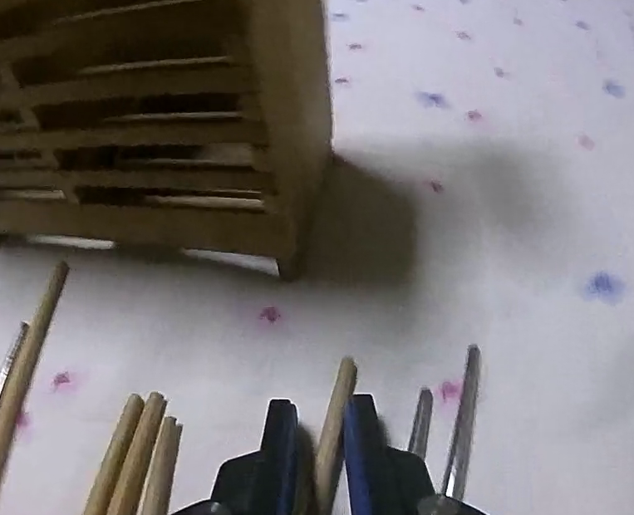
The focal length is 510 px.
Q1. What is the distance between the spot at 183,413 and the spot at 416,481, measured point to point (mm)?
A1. They're about 71mm apart.

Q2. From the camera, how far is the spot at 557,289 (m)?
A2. I'd estimate 0.141m.

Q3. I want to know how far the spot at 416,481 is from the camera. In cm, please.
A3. Roughly 8.2cm.

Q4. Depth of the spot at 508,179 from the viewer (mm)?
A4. 175mm, roughly.

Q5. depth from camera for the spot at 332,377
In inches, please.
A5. That's 5.2in.

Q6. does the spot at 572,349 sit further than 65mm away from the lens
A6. Yes

